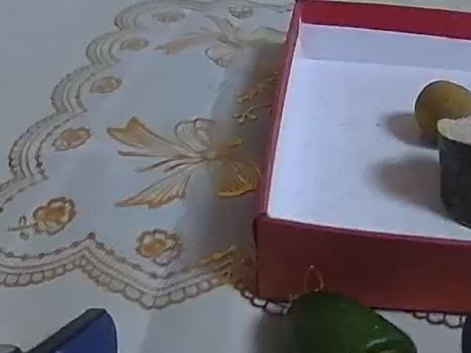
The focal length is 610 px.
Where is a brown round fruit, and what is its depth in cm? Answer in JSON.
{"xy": [439, 101], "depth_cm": 25.5}
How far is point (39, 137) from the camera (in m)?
0.262
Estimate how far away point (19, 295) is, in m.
0.183
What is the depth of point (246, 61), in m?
0.329
